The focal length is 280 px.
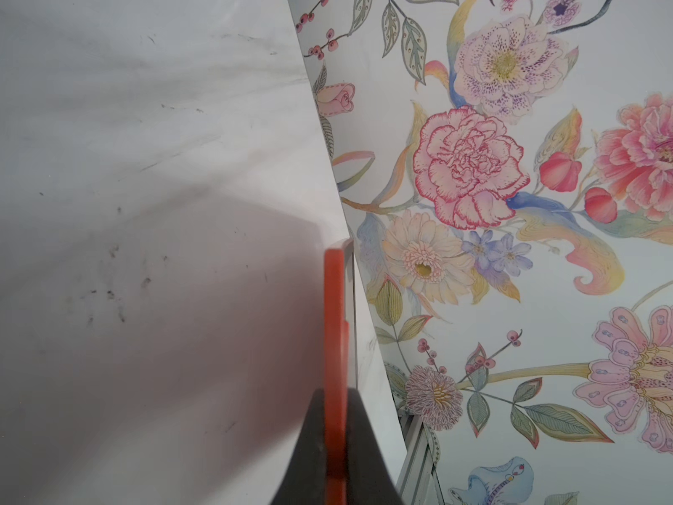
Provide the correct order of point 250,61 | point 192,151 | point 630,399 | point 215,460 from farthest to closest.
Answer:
point 630,399, point 250,61, point 192,151, point 215,460

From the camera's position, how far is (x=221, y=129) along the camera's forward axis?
8.61 inches

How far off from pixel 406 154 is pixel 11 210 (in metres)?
0.392

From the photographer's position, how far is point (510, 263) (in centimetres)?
36.0

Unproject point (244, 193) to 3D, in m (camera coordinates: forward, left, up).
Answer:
(0.226, 0.073, 0.045)

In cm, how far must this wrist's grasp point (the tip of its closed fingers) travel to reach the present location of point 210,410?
10.5

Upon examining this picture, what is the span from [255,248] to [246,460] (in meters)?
0.130

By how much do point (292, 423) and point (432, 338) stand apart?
10.57 inches

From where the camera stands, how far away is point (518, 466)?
381mm

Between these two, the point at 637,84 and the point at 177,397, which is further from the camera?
the point at 637,84

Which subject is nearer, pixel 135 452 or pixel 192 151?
pixel 135 452

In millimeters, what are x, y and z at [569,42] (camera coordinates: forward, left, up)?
(311, -262, 221)

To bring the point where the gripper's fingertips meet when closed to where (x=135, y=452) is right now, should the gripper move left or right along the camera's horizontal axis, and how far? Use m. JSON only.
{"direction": "left", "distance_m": 0.092}

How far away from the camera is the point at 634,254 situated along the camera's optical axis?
1.000ft

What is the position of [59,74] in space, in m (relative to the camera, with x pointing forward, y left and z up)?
(0.136, 0.135, 0.081)

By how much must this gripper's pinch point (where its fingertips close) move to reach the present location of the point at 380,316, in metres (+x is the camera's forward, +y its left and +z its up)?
(0.355, -0.070, -0.046)

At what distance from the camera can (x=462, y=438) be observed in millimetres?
411

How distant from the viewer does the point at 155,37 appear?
18.7cm

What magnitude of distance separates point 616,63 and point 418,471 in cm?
50.7

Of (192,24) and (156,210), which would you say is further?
(192,24)

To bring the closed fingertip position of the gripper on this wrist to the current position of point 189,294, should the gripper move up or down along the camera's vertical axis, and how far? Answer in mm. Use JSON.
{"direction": "up", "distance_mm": 25}

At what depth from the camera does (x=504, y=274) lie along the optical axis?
0.365m

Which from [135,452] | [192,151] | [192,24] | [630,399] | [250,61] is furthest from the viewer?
[630,399]

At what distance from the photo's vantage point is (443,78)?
0.374 metres

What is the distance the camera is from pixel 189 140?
19.2 centimetres

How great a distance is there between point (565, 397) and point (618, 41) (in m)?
0.380

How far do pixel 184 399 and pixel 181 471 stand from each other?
31mm
